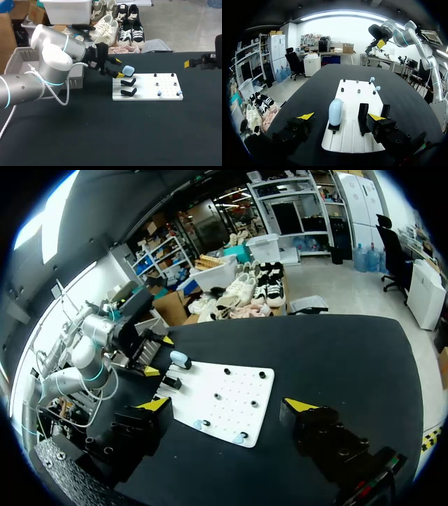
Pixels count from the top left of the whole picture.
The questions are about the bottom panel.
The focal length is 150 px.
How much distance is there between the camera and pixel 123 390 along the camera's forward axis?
464 millimetres

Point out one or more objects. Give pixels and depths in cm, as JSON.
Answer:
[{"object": "board", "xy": [224, 397], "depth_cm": 28.7}]

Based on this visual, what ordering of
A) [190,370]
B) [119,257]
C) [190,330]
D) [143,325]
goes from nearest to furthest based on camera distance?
[190,370]
[190,330]
[143,325]
[119,257]

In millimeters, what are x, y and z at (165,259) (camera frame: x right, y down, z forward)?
(-1666, -2324, 3258)

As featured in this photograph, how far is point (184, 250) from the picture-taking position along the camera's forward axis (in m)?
2.890

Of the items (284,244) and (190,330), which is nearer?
(190,330)

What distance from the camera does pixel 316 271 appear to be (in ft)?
6.170

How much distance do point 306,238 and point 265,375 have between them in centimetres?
304.2

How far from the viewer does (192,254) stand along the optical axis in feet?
9.937

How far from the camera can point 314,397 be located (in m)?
0.220

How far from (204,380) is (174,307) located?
1.504 metres

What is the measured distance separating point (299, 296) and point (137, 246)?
16.024ft

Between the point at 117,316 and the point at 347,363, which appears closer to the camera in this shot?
the point at 347,363

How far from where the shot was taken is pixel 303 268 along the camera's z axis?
6.813 ft

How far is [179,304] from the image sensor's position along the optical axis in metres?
1.595

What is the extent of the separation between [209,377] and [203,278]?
110.9cm

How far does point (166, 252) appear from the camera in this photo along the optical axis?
9.691 ft

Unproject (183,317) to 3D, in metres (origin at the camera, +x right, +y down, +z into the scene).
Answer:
(-0.504, -0.322, 1.644)
